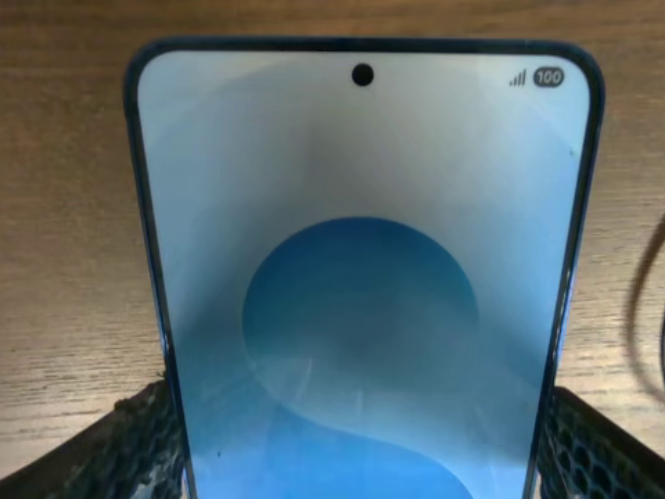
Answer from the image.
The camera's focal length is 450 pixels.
Q: Distance from the surface at (40, 24) to the surface at (529, 189)?
[1] 183 millimeters
[2] 117 millimeters
A: [1] 183 millimeters
Q: I want to know how far the surface at (64, 422) is from the camera.
[1] 103 millimeters
[2] 47 millimeters
[3] 227 millimeters
A: [3] 227 millimeters
Q: What distance is there between the surface at (625, 354) and the surface at (369, 330)?
[1] 172 millimeters
[2] 324 millimeters
A: [1] 172 millimeters
